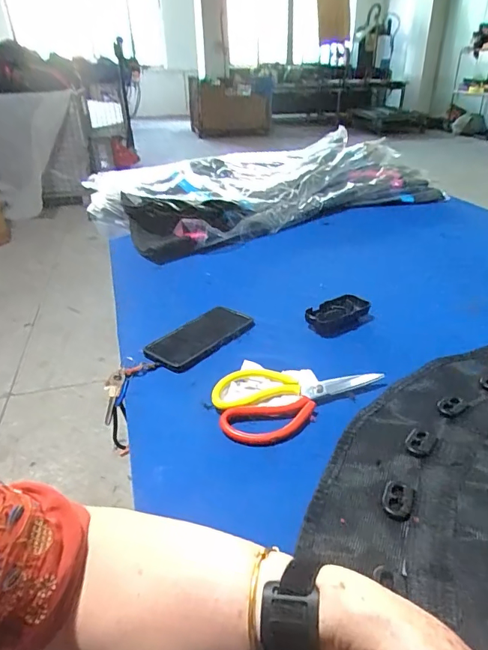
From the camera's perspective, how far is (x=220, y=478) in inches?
19.98

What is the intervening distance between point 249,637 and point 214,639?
23 millimetres

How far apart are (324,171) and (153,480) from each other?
1.110 m

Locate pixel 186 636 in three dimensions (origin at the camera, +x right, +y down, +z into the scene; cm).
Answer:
(-3.6, 19.6, 28.4)

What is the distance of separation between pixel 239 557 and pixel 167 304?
89.1 centimetres

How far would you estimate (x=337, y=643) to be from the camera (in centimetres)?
25.4

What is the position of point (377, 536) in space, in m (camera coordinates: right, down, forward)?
(0.114, 0.180, 0.376)

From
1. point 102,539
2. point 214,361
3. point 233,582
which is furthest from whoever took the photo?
point 214,361

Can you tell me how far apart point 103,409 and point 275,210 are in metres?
0.956

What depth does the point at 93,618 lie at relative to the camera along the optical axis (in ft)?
0.979

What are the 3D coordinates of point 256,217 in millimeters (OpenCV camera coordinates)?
(31, -256, 1058)

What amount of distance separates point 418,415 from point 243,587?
0.310 m

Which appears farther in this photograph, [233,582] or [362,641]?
[233,582]

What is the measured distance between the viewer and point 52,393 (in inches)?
69.23

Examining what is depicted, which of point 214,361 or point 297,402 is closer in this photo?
point 297,402

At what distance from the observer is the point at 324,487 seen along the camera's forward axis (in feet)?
1.388

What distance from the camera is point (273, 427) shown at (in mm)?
501

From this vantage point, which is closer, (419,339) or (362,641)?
(362,641)

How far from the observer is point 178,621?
0.938ft

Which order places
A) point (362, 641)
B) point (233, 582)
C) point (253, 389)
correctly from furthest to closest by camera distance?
point (253, 389) > point (233, 582) > point (362, 641)

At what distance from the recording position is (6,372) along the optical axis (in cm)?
190.6

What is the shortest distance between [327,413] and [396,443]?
0.083 m

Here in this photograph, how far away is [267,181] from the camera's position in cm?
136.5
